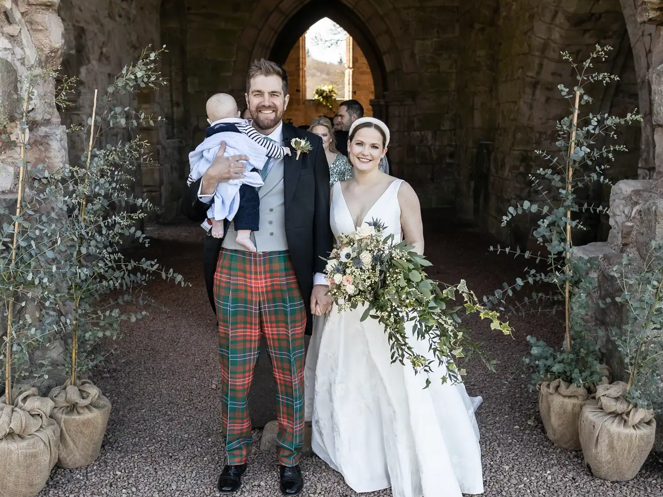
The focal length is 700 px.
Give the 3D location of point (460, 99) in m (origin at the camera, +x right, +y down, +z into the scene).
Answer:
(2.08, -2.40, 11.36)

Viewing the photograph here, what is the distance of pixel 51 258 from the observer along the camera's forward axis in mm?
3085

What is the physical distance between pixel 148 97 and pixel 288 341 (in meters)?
7.38

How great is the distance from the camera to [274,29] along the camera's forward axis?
11467mm

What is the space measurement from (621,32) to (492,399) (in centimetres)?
477

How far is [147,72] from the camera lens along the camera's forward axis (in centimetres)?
336

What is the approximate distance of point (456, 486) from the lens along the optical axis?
9.38ft

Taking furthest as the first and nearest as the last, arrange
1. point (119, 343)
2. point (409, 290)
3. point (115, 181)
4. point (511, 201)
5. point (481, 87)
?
point (481, 87)
point (511, 201)
point (119, 343)
point (115, 181)
point (409, 290)

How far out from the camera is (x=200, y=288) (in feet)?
21.2

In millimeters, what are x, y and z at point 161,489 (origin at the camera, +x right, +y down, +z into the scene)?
(-734, 1042, 3023)

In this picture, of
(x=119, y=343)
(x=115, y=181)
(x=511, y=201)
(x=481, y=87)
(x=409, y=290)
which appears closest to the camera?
(x=409, y=290)

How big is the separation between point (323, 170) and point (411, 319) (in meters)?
0.71

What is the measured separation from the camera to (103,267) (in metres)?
3.22

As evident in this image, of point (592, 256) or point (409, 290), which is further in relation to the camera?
point (592, 256)

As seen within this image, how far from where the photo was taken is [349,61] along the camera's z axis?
22210mm

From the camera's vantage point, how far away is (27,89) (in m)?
3.02

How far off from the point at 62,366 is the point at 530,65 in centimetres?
604

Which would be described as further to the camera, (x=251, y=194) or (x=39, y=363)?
(x=39, y=363)

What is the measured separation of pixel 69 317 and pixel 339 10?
10.7 metres

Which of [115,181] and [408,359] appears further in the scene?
[115,181]

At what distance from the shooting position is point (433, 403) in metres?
2.93

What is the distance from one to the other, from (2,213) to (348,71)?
66.5ft

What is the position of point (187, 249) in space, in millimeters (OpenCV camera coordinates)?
(-1675, 13, 8151)
